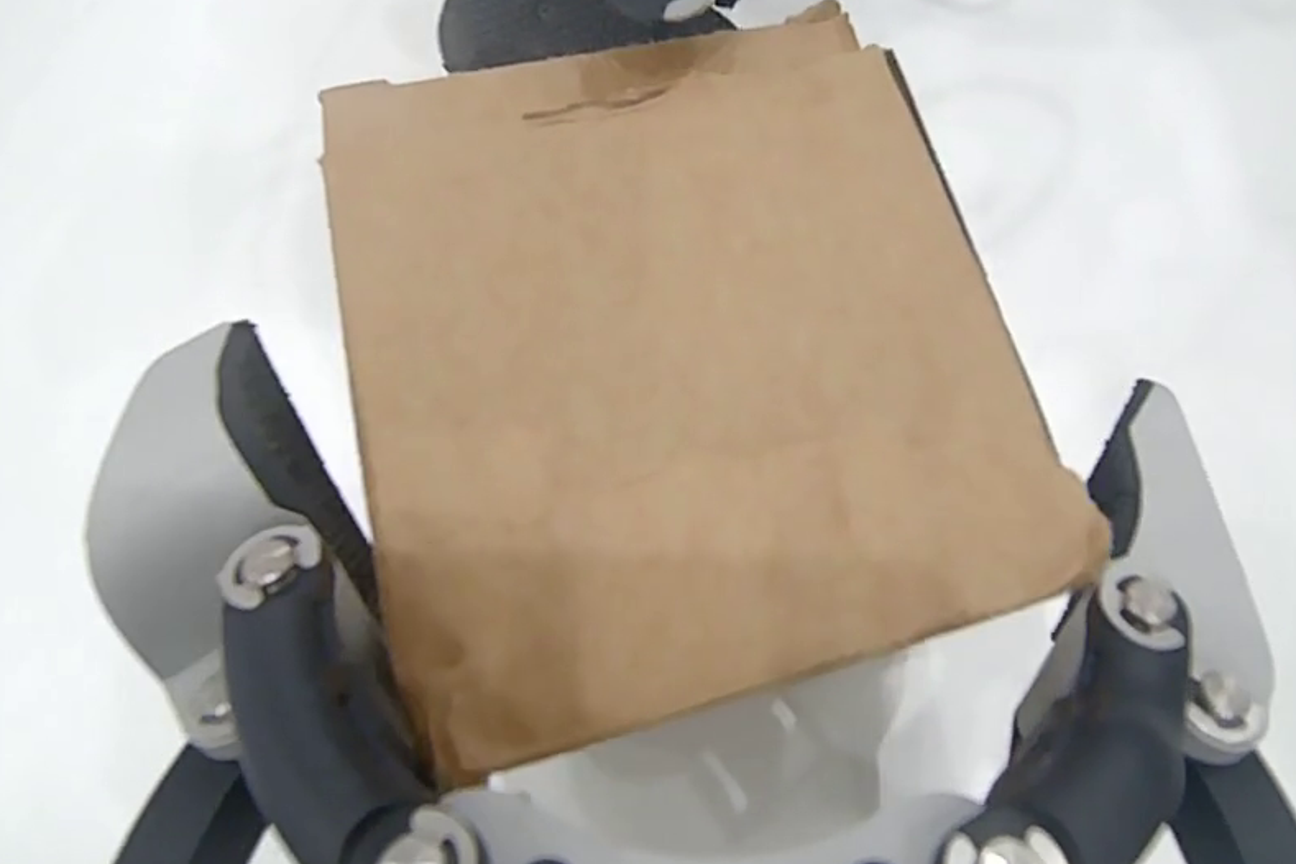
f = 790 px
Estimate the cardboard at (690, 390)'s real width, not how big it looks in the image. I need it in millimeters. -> Maybe 87 millimetres.
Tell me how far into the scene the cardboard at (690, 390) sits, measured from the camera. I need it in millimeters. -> Its depth is about 100 millimetres.
